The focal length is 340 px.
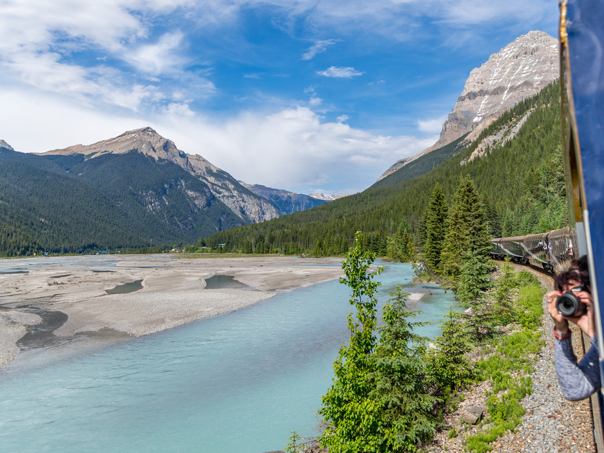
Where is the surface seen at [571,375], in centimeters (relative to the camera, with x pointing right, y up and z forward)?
(184, -102, 235)

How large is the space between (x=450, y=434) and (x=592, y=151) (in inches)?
365

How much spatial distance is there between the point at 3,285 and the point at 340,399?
55.8 meters

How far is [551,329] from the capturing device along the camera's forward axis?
13500 millimetres

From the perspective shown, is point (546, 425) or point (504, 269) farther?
point (504, 269)

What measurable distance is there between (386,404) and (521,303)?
13.7 metres

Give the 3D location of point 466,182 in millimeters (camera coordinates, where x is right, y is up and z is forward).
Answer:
(20381, 5506, 42152)

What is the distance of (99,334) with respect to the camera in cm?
2180

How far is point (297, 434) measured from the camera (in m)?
11.0

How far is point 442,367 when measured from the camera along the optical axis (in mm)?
11252

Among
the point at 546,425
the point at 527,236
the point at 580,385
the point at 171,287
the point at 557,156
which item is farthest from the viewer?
the point at 557,156

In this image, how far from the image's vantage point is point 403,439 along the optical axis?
798 cm

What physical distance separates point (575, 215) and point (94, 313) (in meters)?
32.7

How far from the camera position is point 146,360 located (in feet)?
56.9

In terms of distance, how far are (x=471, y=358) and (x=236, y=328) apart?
588 inches

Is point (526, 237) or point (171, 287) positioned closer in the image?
point (526, 237)

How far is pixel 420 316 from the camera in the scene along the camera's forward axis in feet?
79.7

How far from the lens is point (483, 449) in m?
7.59

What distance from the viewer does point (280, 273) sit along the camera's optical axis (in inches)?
2425

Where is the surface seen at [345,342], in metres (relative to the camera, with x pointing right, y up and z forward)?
(2.44, -6.57, 19.03)

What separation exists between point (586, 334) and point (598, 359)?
0.19m

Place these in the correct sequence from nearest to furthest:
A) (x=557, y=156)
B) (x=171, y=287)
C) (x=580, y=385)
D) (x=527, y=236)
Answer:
(x=580, y=385)
(x=527, y=236)
(x=171, y=287)
(x=557, y=156)

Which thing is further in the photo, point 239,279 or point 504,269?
point 239,279
